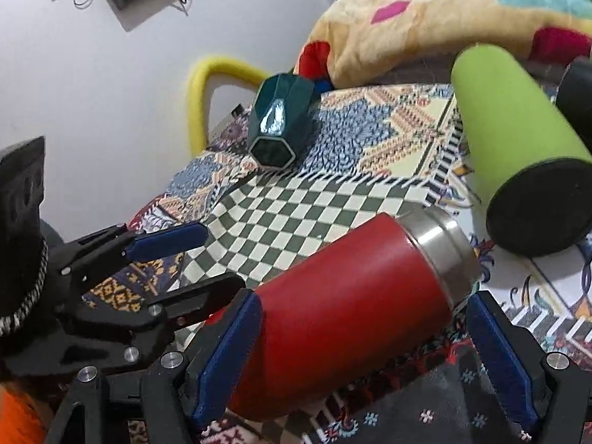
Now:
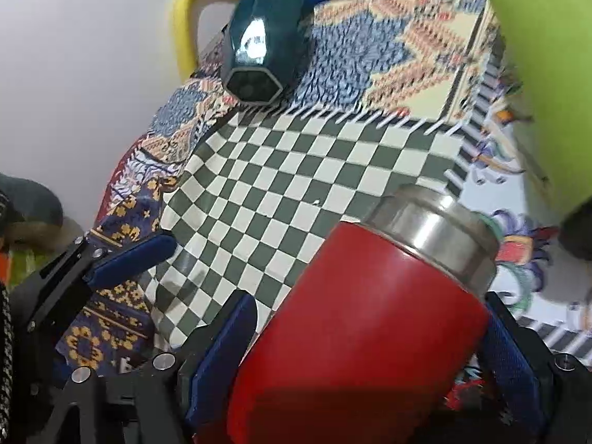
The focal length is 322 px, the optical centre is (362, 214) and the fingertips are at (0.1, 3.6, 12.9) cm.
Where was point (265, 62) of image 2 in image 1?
[283, 134]
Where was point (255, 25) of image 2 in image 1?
[277, 103]
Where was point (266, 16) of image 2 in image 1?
[285, 98]
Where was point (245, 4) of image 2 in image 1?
[267, 88]
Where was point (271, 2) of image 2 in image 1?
[288, 89]
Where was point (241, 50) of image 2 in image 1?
[264, 122]
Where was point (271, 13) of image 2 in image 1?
[288, 97]
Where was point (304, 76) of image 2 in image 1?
[311, 149]
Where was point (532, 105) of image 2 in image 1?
[475, 154]
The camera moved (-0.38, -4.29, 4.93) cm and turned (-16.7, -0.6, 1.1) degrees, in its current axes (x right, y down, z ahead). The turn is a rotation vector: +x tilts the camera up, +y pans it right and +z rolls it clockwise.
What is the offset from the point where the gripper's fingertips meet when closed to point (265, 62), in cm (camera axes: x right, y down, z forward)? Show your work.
Match in image 1: (283, 134)
Lens distortion: too large to triangulate
Depth by eye: about 19.5 cm
Right of the camera: about -6.6 cm
Down from the camera: about -10.4 cm
From the fingertips = (right, down, depth) - fingertips = (-6.6, -10.4, 19.5) - (0.1, 3.6, 12.9) = (-6.7, -14.0, 6.6) cm
Between the fingers? no
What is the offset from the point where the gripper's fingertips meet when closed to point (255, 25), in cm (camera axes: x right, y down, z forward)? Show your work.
Match in image 1: (277, 103)
Lens distortion: too large to triangulate
Depth by eye: about 19.5 cm
Right of the camera: about -7.8 cm
Down from the camera: about -13.8 cm
From the fingertips = (right, down, depth) - fingertips = (-7.8, -13.8, 19.5) - (0.1, 3.6, 12.9) = (-7.9, -17.4, 6.6) cm
Between the fingers? no
